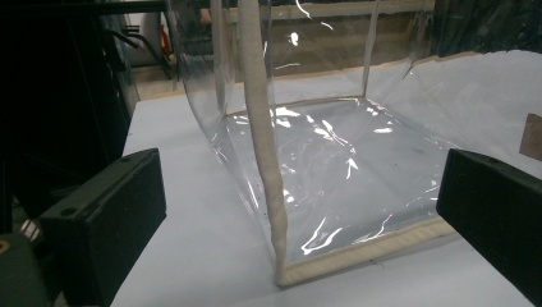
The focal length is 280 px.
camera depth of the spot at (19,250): 5.1 centimeters
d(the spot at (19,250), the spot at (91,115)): 141.2 centimeters
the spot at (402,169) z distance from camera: 24.0 centimeters
